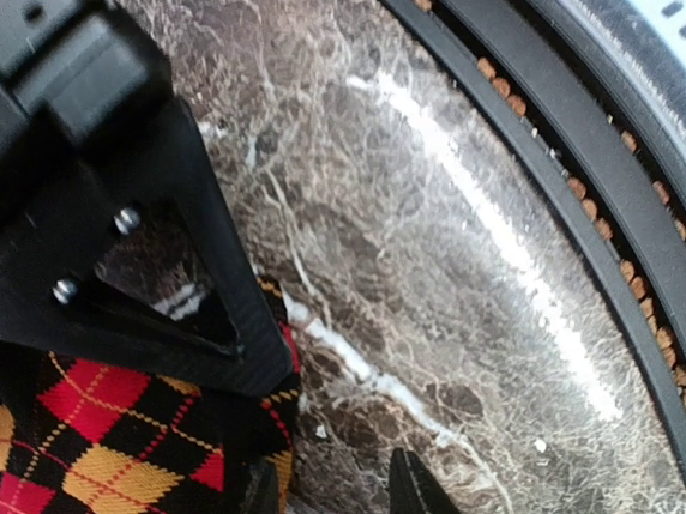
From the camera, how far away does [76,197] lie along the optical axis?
6.7 centimetres

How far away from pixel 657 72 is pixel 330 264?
0.14 metres

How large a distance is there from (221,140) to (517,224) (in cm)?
10.2

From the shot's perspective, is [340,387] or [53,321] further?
[340,387]

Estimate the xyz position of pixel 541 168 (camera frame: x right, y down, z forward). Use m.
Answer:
(0.064, -0.028, 0.119)

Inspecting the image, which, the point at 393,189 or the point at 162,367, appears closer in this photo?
the point at 162,367

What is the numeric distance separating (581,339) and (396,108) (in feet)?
0.31

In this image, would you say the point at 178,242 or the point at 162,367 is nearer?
the point at 162,367

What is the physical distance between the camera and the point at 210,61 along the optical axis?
0.455ft

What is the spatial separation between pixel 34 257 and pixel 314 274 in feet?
0.27

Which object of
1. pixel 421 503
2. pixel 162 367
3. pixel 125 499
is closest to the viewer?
pixel 421 503

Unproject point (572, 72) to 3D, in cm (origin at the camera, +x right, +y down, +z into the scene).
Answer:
(8.1, -6.4, 12.0)

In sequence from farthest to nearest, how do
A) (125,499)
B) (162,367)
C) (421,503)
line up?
(125,499) → (162,367) → (421,503)

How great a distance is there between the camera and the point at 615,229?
4.59 inches

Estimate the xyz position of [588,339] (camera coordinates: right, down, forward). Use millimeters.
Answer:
(78, 26, 113)

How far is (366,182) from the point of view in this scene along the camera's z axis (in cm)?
12.7

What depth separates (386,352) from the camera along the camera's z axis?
0.400 feet

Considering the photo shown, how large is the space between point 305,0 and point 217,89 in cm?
4.8

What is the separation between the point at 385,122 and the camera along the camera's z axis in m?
0.13

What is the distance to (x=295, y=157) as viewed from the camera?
0.13 meters

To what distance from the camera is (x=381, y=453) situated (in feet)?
0.39

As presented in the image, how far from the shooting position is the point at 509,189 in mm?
120

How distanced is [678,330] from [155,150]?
163mm
